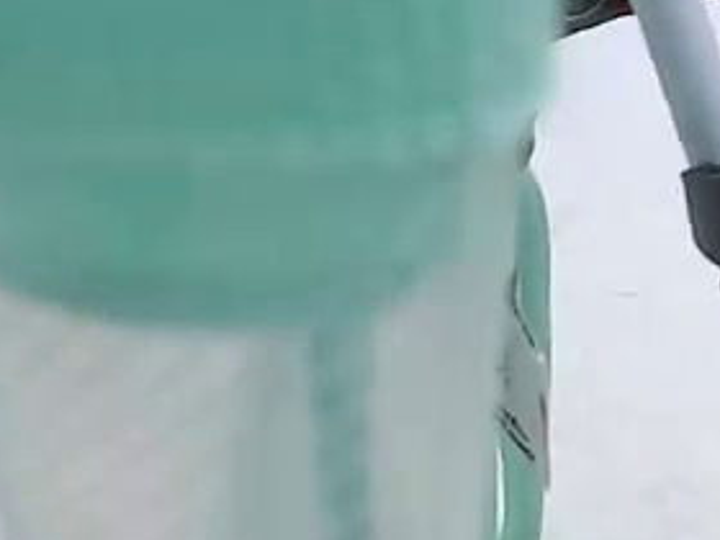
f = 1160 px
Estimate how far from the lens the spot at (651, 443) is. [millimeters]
295 mm
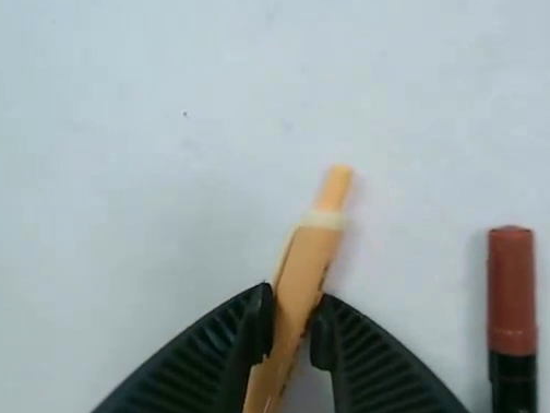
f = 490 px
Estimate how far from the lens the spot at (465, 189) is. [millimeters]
125 mm
